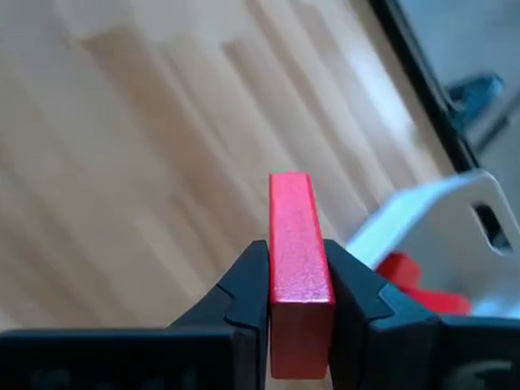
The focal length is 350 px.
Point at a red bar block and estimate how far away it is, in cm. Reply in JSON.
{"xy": [295, 244], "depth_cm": 9.6}
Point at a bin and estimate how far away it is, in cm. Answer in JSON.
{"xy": [445, 234], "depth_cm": 36.9}
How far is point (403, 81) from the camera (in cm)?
38.3
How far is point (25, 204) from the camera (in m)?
0.213
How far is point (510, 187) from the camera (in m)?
2.014
